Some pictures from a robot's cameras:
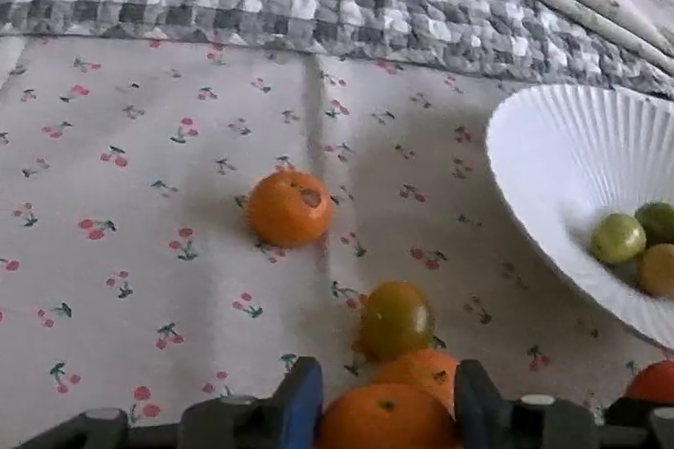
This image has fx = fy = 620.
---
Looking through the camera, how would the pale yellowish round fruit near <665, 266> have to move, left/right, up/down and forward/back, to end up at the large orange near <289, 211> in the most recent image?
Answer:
Left by 18.3 cm; up by 2.7 cm; back by 3.0 cm.
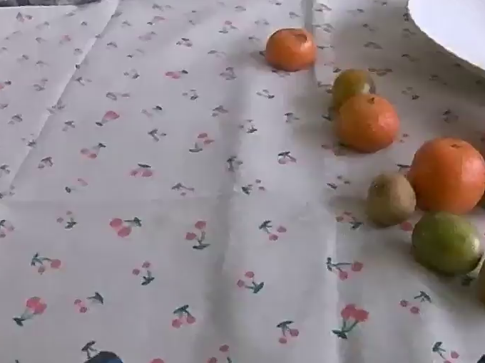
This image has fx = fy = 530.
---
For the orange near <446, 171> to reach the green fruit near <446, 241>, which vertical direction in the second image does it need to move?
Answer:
Down.
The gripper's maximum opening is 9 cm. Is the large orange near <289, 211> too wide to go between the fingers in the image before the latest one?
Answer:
No.
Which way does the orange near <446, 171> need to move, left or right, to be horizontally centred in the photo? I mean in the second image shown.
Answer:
Left.
